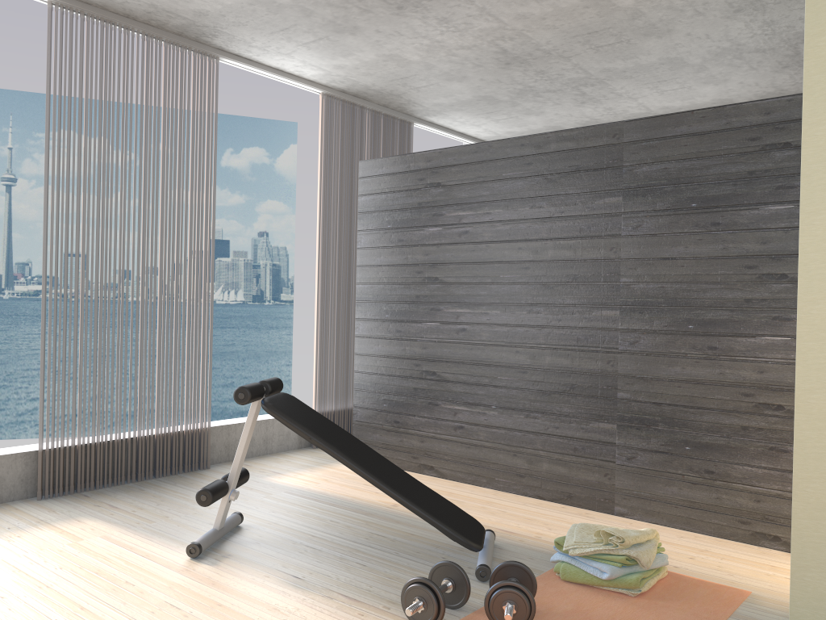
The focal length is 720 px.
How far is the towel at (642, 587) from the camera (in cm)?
300.0
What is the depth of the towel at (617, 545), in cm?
301.0
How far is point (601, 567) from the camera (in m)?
2.974
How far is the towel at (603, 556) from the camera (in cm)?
303.8
